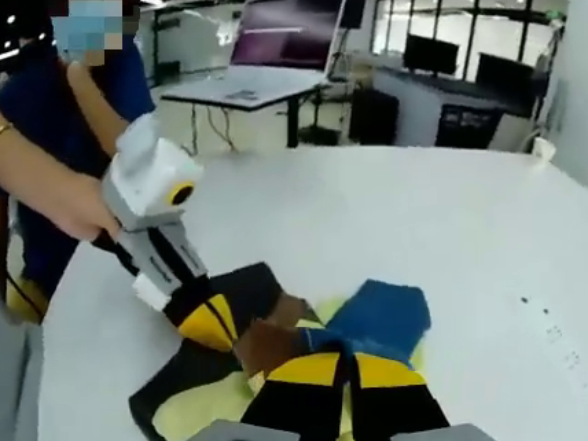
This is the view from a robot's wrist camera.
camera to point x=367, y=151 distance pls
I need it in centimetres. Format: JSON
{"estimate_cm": 57.6}
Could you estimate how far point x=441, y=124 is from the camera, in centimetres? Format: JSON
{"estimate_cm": 185.2}
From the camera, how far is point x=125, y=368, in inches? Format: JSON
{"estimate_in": 7.7}
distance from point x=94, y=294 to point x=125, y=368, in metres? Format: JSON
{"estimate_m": 0.095}
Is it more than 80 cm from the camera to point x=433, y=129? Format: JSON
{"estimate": true}
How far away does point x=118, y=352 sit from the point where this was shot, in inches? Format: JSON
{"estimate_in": 8.1}
